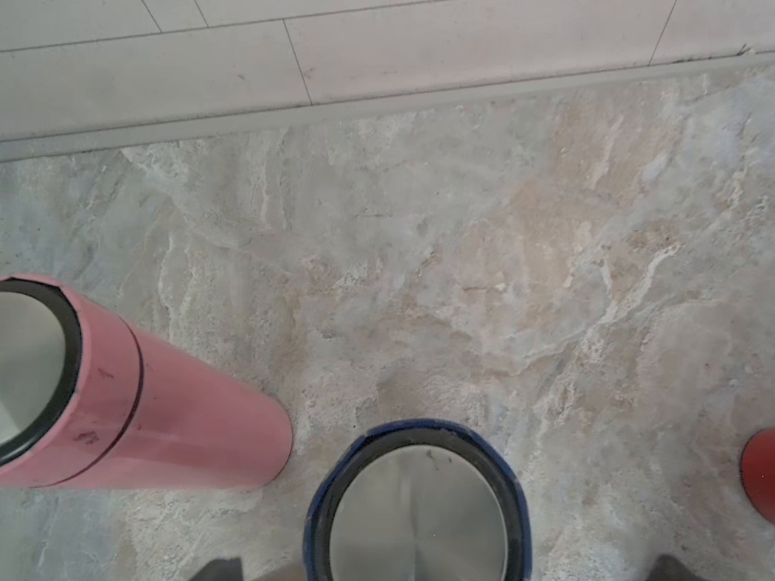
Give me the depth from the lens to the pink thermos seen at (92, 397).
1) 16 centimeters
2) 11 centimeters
1) 16 centimeters

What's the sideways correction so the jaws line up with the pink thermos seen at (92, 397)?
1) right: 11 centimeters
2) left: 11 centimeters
2) left: 11 centimeters

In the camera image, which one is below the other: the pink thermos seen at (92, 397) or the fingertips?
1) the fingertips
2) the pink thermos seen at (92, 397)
1) the fingertips

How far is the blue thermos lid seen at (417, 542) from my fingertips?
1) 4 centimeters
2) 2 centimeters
1) 4 centimeters

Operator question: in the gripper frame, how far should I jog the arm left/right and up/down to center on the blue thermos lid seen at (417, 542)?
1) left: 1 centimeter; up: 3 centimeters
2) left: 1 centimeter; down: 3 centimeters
2) left: 1 centimeter; down: 3 centimeters

